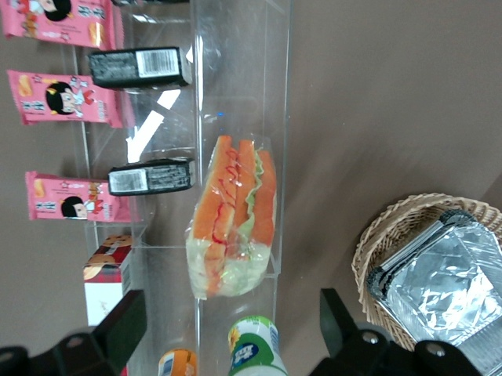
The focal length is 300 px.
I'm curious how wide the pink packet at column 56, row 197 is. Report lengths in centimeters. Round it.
5 centimeters

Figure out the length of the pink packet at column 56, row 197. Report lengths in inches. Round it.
5 inches

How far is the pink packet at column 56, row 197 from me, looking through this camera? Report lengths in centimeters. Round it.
34 centimeters

